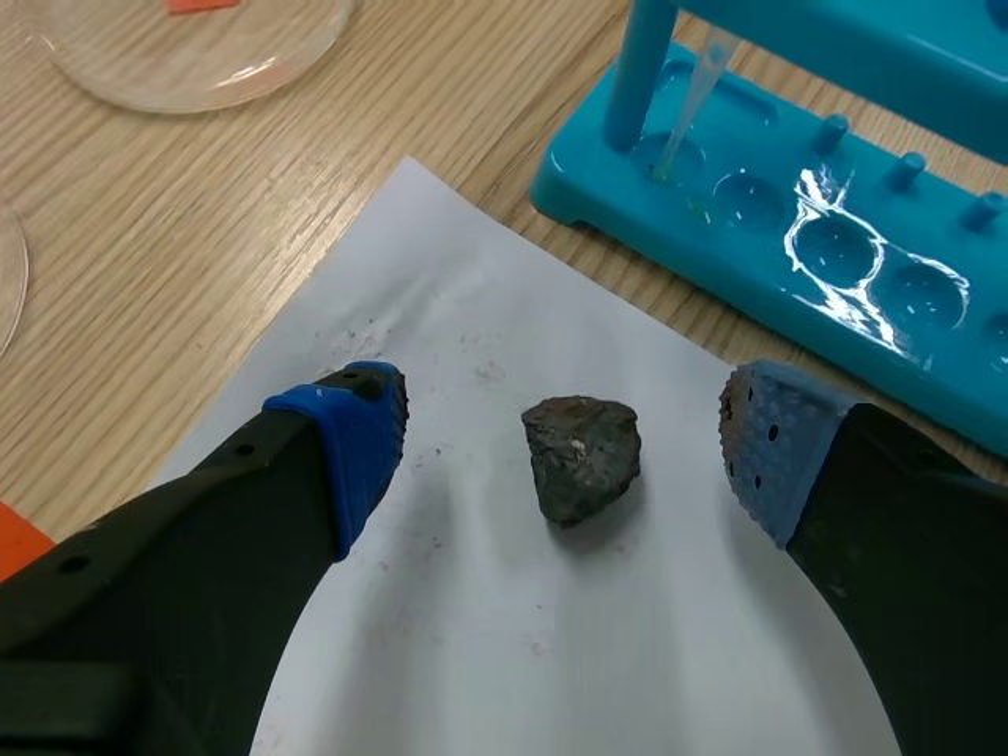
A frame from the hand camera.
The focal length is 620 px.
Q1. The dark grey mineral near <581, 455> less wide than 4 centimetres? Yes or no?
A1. Yes

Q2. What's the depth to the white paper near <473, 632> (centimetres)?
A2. About 12.3 centimetres.

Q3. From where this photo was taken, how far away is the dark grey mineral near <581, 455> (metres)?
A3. 0.124 metres, roughly.

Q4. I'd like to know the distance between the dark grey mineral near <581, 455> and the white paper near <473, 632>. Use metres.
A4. Looks like 0.041 metres.

